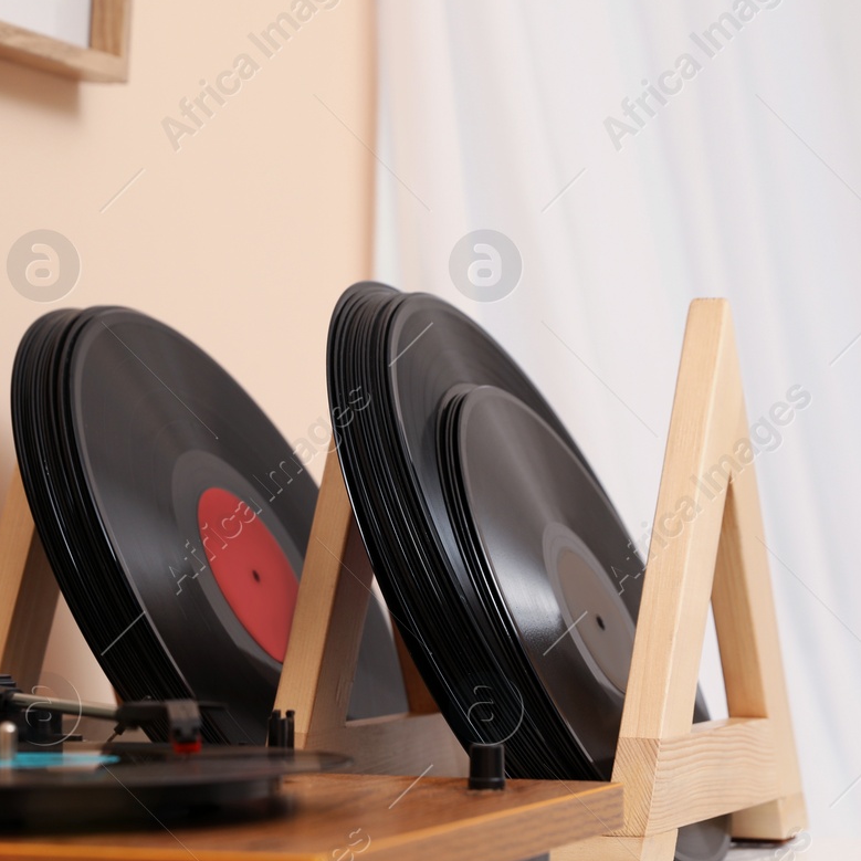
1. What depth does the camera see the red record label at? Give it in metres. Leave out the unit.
1.35
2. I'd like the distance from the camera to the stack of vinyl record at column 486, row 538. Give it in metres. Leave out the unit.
1.13
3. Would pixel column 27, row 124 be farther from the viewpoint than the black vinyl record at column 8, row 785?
Yes
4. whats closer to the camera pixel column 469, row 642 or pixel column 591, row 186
pixel column 469, row 642
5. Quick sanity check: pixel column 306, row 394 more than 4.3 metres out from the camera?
No
